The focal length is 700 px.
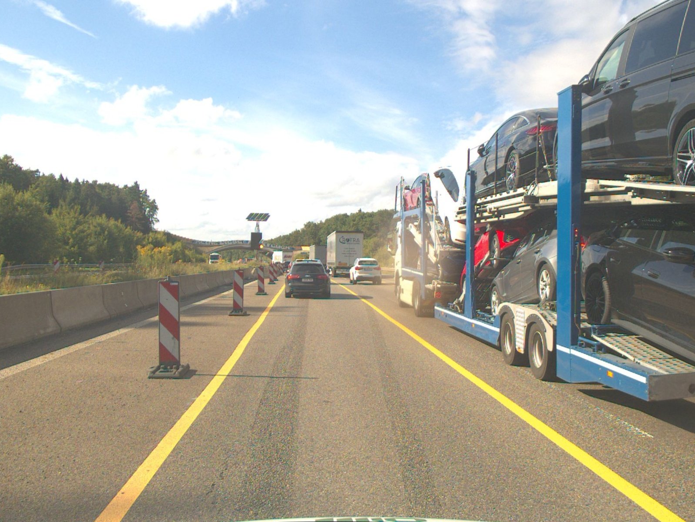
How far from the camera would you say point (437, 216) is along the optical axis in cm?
1710

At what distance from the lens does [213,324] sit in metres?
16.5

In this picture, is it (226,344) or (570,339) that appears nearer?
(570,339)

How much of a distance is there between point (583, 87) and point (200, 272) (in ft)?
93.8

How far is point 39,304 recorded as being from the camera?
44.4ft

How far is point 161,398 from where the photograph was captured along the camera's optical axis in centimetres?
790

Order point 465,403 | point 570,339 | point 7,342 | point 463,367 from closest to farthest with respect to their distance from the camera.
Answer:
point 465,403 → point 570,339 → point 463,367 → point 7,342

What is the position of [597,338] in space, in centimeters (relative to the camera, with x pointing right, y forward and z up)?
(303, 858, -89)

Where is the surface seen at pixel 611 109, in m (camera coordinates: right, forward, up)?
(2.83, 7.56, 1.54)

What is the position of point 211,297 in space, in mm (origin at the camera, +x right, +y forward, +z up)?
(-5450, 27964, -1382)

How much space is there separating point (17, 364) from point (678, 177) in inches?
347

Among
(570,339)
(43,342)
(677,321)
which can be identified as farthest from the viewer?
(43,342)

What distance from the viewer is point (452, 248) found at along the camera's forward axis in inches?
663

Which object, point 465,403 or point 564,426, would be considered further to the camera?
point 465,403

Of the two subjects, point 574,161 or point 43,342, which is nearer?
point 574,161

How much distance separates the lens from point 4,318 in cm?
1204

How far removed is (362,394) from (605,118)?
13.0 feet

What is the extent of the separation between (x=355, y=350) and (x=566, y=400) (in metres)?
4.73

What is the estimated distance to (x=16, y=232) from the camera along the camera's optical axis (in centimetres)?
6352

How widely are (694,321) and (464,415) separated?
90.3 inches

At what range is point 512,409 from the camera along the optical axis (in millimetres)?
7386

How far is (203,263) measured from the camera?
40370 millimetres

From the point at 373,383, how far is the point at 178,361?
262 cm
